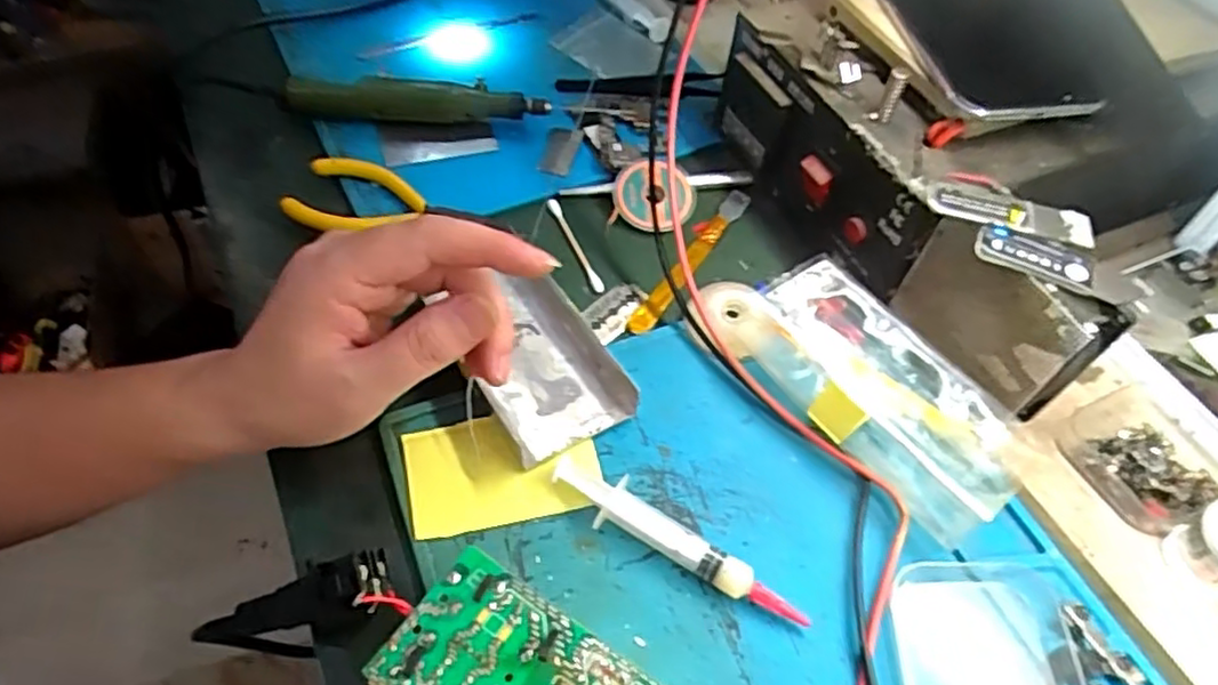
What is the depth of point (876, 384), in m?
0.332
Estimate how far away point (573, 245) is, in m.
0.418
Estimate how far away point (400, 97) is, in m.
0.457
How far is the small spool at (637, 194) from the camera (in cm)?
43.6
